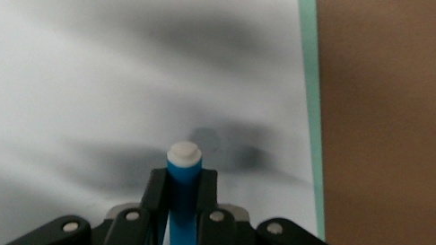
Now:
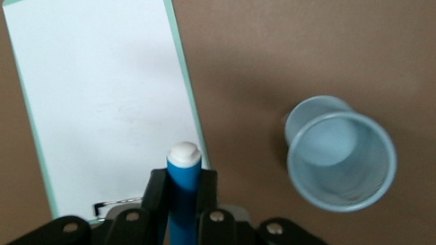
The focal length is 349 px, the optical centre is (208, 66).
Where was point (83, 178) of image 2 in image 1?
out of view
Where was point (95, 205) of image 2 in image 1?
out of view
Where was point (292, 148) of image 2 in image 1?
out of view
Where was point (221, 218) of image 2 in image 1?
on the gripper
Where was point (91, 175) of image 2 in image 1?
out of view
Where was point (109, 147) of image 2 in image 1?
out of view
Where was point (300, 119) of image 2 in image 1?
out of view
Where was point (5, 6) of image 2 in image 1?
out of view
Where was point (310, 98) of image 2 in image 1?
out of view
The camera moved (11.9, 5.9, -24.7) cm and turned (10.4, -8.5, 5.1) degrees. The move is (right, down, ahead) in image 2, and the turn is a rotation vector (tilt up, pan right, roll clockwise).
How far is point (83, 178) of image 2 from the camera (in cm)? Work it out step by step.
Same point in image 1: out of view, so can't triangulate
Estimated depth: about 44.6 cm
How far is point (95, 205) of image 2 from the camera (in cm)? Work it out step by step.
Same point in image 1: out of view, so can't triangulate
Estimated depth: about 44.3 cm
